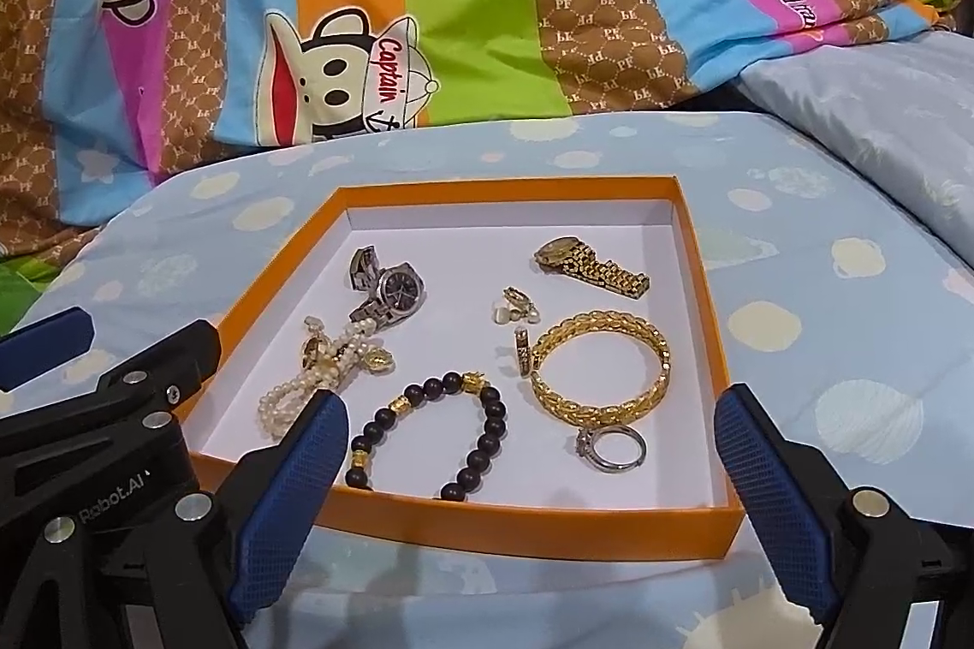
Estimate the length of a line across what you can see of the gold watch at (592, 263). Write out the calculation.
Actual size ≈ 6.0 cm
Endpoints: (540, 248), (649, 281)
Apparent size = √((649 − 540)² + (281 − 248)²) = 114 px
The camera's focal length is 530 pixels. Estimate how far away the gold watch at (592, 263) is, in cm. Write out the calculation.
Depth = focal length × actual size / apparent size = 530 × 6.0 / 114 = 27.9 cm
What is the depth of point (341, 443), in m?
0.105
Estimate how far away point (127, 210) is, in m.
0.412
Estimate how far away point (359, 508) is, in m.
0.144
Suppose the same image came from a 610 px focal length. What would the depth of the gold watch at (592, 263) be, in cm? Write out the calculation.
Depth = focal length × actual size / apparent size = 610 × 6.0 / 114 = 32.1 cm
